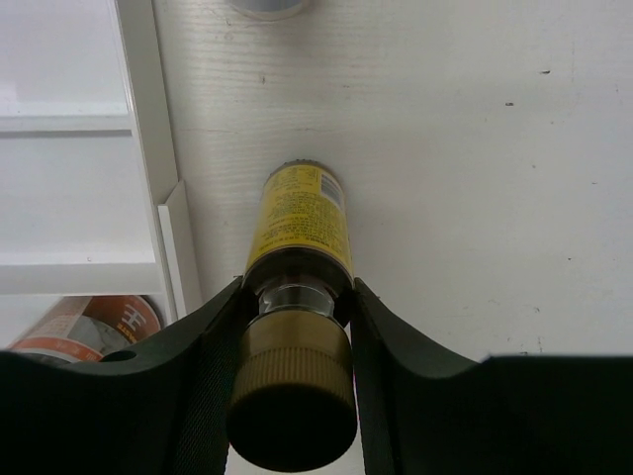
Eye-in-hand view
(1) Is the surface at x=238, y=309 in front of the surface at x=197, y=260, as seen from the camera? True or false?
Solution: True.
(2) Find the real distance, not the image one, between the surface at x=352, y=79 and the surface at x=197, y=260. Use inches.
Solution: 5.2 inches.
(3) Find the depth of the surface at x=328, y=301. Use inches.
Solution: 4.7 inches.
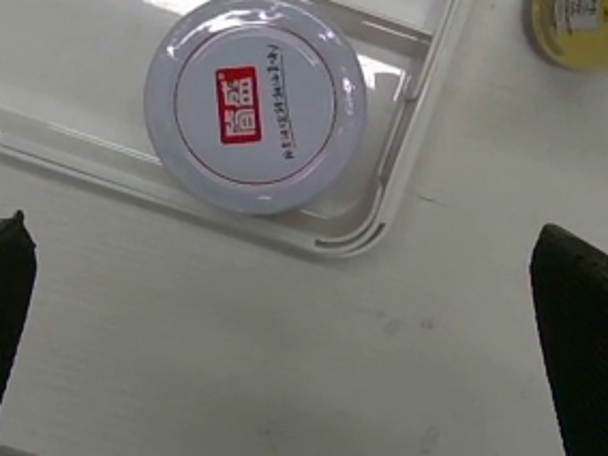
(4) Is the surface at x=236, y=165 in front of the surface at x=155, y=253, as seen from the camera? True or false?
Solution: True.
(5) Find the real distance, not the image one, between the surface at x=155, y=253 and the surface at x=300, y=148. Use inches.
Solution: 5.3 inches.
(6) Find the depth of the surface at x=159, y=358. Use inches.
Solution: 14.0 inches.
